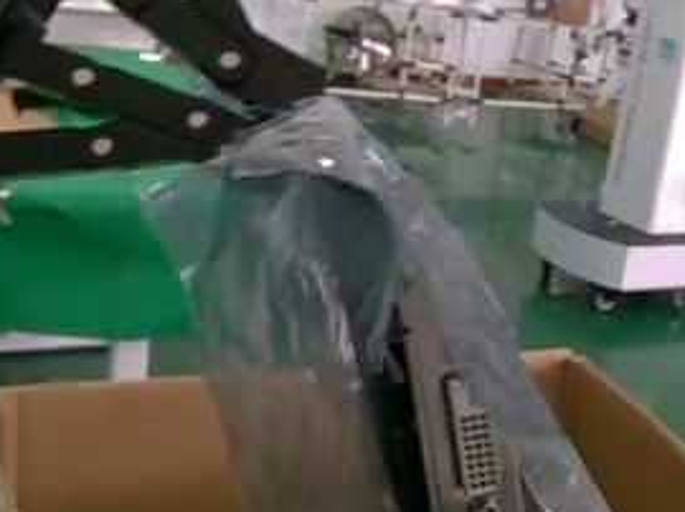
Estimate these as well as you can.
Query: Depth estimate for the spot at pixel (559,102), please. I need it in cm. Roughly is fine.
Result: 598 cm
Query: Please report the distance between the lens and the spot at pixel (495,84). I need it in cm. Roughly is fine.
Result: 613 cm
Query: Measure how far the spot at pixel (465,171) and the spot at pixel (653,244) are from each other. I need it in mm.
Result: 1825 mm
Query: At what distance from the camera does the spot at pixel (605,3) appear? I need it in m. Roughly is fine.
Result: 5.95 m
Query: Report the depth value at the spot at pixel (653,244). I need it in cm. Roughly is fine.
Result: 299 cm
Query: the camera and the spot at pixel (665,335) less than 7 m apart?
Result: yes
